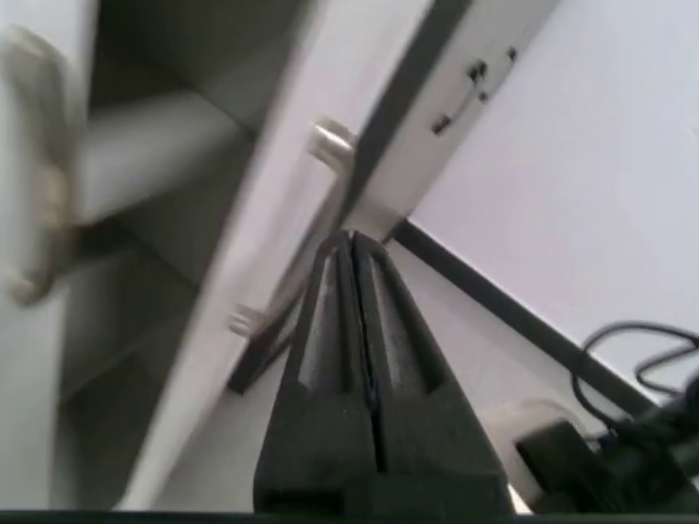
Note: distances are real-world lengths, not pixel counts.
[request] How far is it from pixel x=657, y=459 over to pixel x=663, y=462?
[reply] approx. 0.4cm
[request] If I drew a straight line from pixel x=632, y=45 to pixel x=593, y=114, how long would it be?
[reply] approx. 14.5cm
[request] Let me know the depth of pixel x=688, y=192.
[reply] approx. 104.1cm
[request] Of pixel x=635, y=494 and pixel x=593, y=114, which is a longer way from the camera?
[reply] pixel x=593, y=114
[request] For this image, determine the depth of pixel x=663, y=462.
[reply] approx. 25.0cm
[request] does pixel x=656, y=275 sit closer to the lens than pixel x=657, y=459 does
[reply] no
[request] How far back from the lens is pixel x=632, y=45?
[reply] approx. 98.7cm
